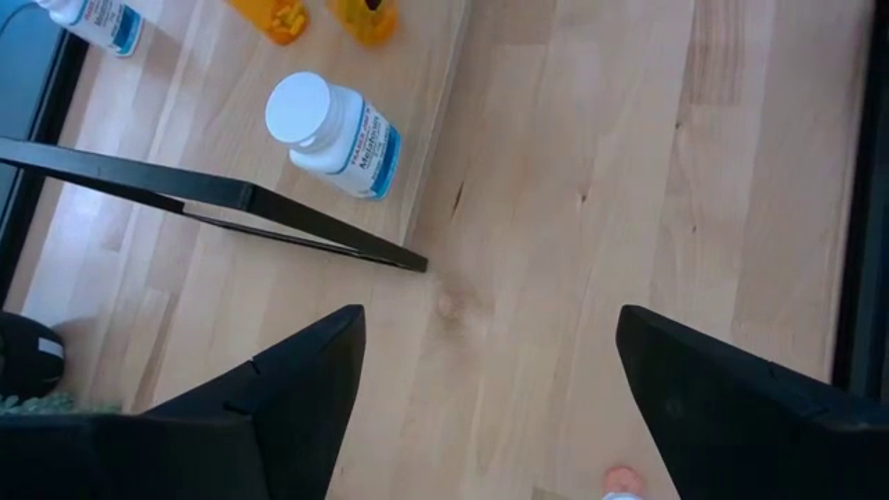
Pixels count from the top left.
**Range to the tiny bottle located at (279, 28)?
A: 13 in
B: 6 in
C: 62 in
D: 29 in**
A

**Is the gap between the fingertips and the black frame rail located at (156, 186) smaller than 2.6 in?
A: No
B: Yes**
A

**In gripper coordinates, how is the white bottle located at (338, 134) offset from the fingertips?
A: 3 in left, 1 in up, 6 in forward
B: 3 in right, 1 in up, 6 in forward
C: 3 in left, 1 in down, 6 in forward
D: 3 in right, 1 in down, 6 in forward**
A

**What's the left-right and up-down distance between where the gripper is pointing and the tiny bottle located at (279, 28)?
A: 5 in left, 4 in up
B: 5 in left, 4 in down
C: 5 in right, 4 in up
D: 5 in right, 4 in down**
A

